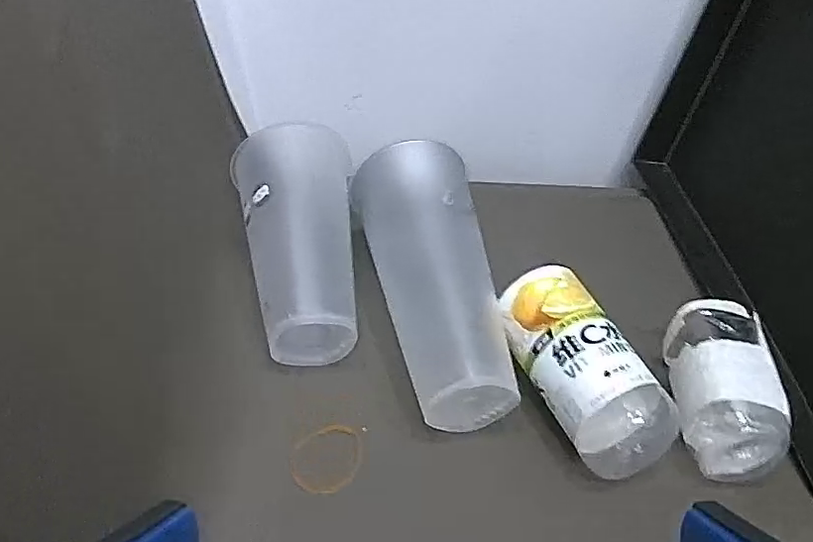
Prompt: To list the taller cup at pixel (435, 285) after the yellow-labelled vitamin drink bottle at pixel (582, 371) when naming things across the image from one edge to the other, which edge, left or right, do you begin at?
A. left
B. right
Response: B

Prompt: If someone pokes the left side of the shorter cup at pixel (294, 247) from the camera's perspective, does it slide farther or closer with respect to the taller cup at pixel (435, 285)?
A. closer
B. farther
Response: A

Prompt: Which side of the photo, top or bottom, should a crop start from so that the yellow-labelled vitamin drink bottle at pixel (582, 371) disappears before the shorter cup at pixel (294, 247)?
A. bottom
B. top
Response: A

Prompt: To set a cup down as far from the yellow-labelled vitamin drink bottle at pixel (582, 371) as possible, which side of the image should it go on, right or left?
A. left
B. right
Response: A

